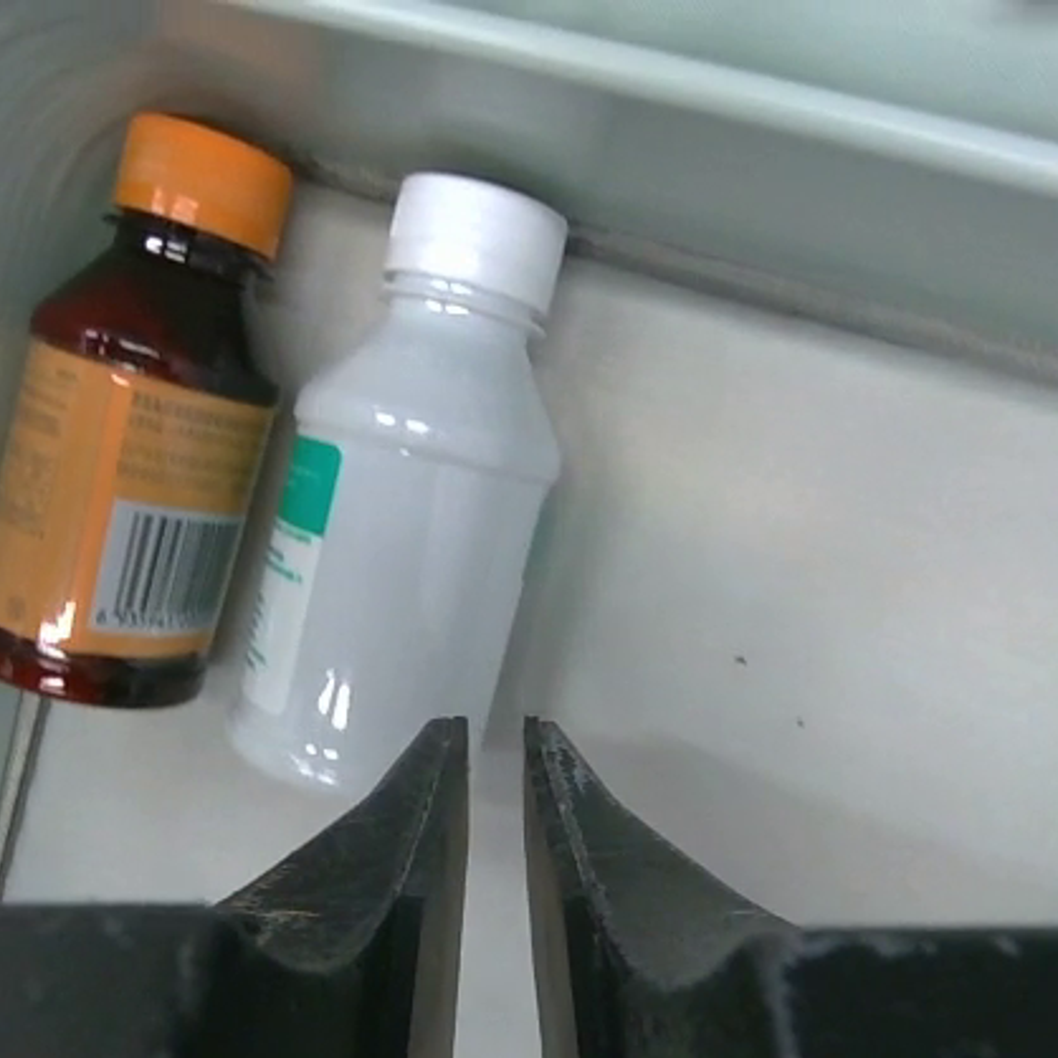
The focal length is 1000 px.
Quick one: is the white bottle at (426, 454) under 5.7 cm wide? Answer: Yes
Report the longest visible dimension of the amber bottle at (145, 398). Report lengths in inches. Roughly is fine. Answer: About 4 in
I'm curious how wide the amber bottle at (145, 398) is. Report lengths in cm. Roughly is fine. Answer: About 4 cm
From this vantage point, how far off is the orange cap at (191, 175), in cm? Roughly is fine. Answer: About 16 cm
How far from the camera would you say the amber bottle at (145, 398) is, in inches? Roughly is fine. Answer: About 6 in
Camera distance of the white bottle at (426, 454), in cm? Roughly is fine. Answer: About 15 cm
